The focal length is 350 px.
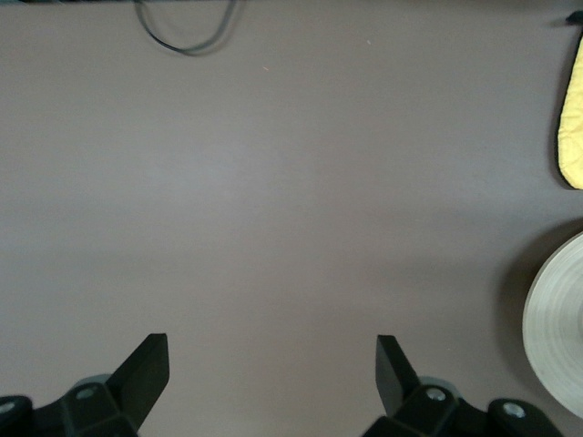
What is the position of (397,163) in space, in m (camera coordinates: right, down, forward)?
(0.153, -0.087, 0.522)

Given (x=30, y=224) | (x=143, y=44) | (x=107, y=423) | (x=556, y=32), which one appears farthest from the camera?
(x=30, y=224)

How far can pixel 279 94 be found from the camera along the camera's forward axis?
53.3 centimetres

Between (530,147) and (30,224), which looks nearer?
(530,147)

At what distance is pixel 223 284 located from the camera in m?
0.564

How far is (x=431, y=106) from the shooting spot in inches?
20.11

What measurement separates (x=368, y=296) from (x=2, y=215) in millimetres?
630

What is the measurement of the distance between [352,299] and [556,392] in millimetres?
302

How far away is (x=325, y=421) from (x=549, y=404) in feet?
1.110

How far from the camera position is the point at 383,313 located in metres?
0.541

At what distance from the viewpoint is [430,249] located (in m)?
0.527

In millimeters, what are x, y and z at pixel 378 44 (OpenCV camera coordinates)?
(123, -260, 512)

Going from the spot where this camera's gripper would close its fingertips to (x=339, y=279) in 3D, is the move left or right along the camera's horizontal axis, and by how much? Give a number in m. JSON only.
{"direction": "right", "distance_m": 0.079}

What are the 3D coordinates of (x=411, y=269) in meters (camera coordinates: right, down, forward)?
(0.176, 0.072, 0.532)

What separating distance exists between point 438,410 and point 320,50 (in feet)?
1.719

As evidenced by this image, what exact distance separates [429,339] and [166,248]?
43.7 centimetres

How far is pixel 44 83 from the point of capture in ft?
1.882

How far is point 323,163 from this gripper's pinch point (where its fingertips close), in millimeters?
402

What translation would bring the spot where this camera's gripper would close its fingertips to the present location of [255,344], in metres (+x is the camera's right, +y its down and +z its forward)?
(-0.052, 0.134, 0.403)

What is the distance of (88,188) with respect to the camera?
22.79 inches

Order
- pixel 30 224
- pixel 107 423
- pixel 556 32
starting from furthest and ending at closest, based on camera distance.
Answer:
1. pixel 30 224
2. pixel 556 32
3. pixel 107 423

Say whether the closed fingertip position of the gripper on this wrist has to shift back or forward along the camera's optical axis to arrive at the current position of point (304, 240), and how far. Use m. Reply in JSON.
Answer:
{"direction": "forward", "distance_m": 0.380}

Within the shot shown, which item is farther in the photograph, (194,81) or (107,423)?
(194,81)

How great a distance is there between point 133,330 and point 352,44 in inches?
22.62

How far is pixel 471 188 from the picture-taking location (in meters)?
0.514

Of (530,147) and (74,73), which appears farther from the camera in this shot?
(74,73)

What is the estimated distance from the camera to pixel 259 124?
53.9 centimetres
